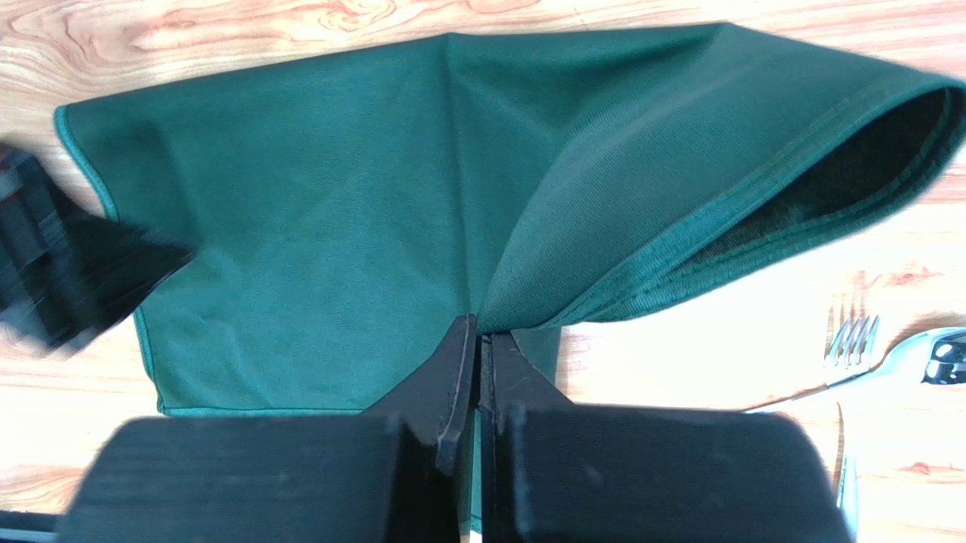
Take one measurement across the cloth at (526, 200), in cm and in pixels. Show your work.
Real span ≈ 19.0 cm
Edges: (498, 36), (555, 361)
Apparent span = √((555 - 498)² + (361 - 36)²) = 330 px
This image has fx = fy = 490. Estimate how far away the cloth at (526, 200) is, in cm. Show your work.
Depth = focal length × real span / apparent span = 490 × 19.0 / 330 = 28.2 cm
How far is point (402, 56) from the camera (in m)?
0.27
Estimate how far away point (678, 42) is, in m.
0.24
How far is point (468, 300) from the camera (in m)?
0.31
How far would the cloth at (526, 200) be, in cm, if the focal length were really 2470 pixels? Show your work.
Depth = focal length × real span / apparent span = 2470 × 19.0 / 330 = 142.2 cm
